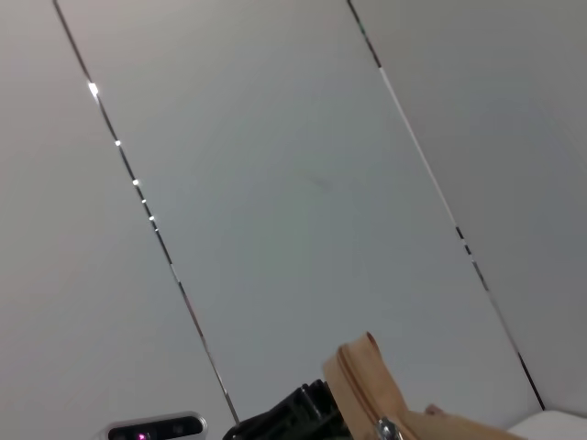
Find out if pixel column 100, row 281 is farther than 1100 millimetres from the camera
No.
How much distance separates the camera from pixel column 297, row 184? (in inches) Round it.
~31 inches.
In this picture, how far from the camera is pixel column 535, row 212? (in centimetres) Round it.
~72 centimetres.
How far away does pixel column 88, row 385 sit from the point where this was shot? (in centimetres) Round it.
~71 centimetres.
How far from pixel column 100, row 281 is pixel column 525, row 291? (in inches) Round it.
~23 inches.
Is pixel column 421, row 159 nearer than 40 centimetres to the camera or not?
No.
